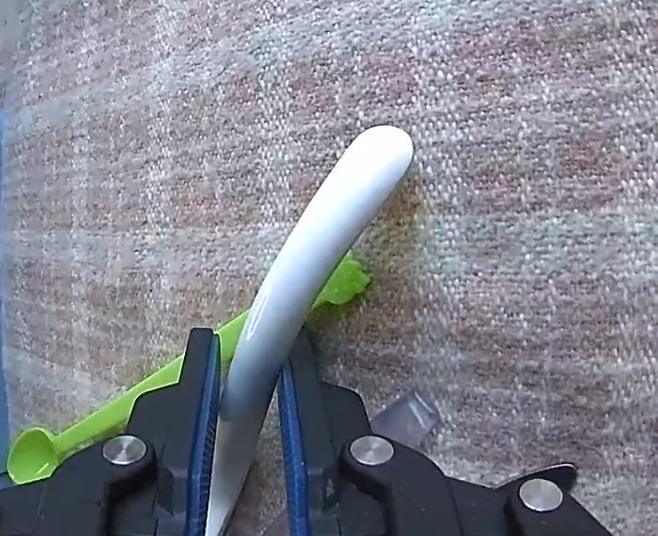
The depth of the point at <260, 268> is 0.13 m.
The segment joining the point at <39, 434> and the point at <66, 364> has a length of 0.03 m.
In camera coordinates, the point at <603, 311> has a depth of 0.09 m.
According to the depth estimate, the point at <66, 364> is 0.17 m from the camera.
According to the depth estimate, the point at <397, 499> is 0.07 m from the camera.
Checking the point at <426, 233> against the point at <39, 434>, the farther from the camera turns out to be the point at <39, 434>.
